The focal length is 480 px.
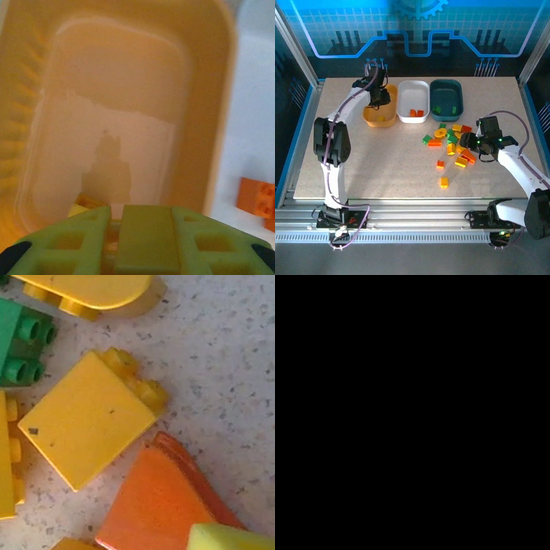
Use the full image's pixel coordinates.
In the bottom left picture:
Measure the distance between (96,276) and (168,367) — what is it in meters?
0.048

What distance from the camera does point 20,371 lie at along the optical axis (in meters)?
0.177

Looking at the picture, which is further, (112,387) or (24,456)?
(24,456)

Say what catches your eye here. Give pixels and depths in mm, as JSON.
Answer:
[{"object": "orange wedge", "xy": [159, 506], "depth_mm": 160}]

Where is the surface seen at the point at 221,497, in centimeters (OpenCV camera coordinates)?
(3.0, 3.1, 18.8)

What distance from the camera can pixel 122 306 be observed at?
0.522ft

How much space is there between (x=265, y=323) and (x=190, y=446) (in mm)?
52

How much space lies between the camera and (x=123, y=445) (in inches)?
6.33

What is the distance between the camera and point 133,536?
6.36 inches

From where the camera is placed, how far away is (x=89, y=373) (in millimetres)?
161

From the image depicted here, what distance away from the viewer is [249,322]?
0.595 ft

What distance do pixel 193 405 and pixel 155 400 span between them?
2.6 cm

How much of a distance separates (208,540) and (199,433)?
0.333 feet

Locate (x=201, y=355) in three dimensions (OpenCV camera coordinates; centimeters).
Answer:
(2.3, -2.2, 18.5)

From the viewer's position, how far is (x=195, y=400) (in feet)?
0.613

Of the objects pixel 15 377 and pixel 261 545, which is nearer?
pixel 261 545

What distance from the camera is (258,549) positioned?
0.084 meters
